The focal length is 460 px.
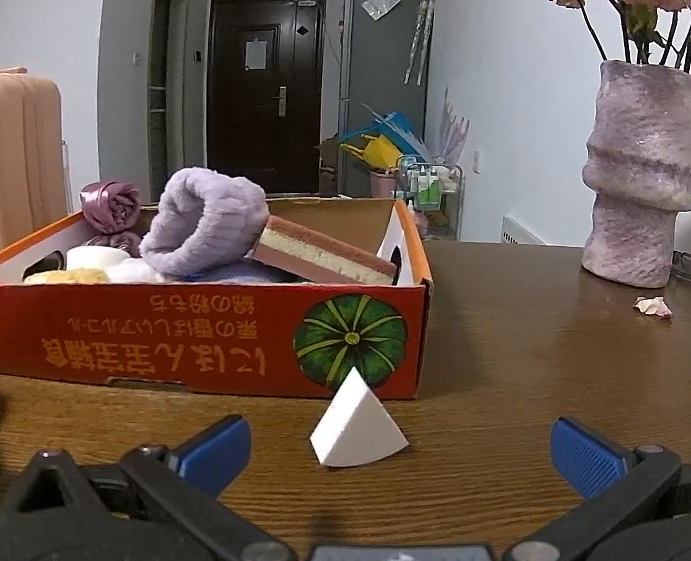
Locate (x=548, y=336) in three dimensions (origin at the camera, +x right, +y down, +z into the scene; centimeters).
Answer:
(15.0, 4.1, 31.7)

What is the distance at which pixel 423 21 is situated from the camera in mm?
2520

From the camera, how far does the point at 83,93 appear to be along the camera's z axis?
7.249ft

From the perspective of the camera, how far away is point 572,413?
0.754 ft

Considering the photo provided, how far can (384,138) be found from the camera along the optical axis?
2480 millimetres

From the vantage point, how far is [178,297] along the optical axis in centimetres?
22.5

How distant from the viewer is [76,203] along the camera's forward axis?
245.3 centimetres

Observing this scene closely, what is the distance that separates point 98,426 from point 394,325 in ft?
0.56

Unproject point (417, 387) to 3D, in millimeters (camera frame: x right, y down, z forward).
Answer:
(39, 59, 246)

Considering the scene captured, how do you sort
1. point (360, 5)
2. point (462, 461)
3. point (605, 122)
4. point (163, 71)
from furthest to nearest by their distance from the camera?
1. point (163, 71)
2. point (360, 5)
3. point (605, 122)
4. point (462, 461)

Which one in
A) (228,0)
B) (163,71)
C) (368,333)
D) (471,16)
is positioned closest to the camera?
(368,333)

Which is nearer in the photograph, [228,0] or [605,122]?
[605,122]

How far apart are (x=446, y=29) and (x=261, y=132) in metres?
2.64

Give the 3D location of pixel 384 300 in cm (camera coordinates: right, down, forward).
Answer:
(1.9, 1.0, 22.2)

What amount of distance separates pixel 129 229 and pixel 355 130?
2.51 meters

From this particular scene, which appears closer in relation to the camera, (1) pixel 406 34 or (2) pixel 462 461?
(2) pixel 462 461

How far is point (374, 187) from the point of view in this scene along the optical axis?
265.3cm

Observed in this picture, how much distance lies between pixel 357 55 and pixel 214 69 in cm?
219.1

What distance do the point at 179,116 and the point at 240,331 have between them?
12.995ft

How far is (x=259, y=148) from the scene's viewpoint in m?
4.50

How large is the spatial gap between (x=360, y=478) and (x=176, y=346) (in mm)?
120

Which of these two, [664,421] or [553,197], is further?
[553,197]

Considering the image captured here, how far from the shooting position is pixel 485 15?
1.53 meters
